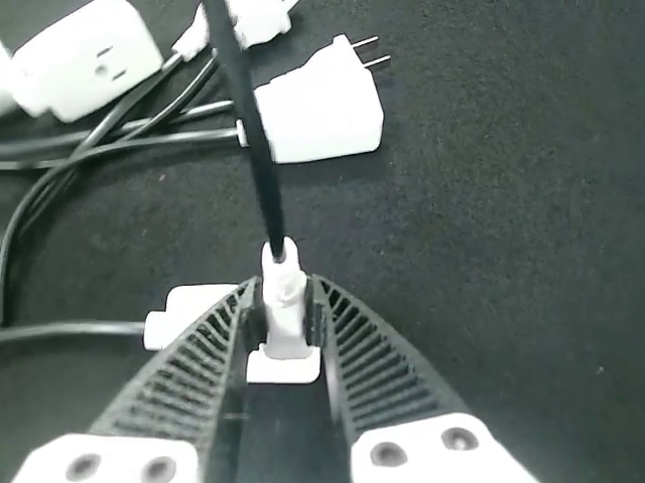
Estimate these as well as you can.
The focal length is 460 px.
Give an estimate of the distance between the white two-prong plug at (x=283, y=321) and the white outlet socket at (x=86, y=55). In inches, please. Answer: 5.0 inches
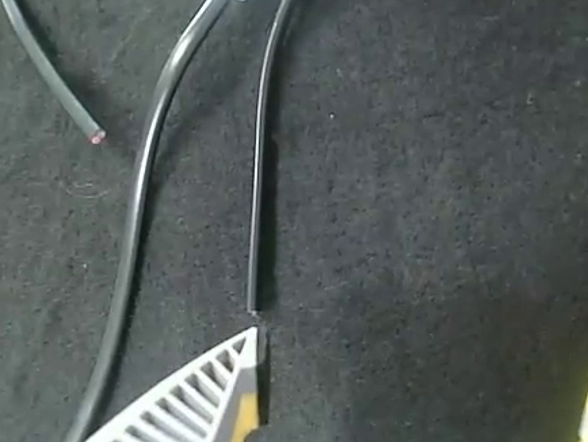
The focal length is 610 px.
Give an estimate of the distance between point (x=472, y=124) and point (x=244, y=96). In inches, please. Answer: 2.2 inches
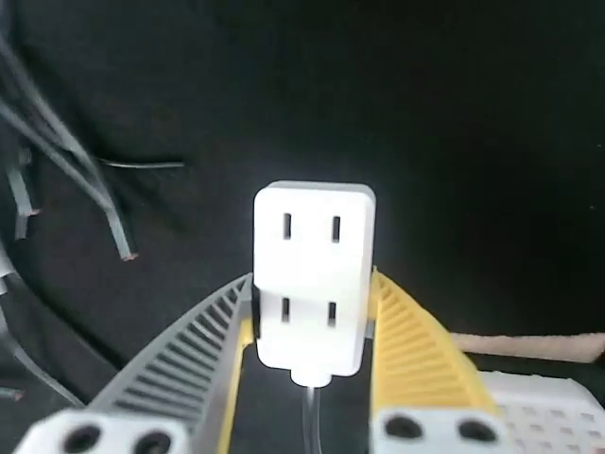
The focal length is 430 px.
Give an estimate of the distance between the white rectangular socket block at (x=313, y=235) and point (x=255, y=434). In inches, please. Answer: 5.5 inches
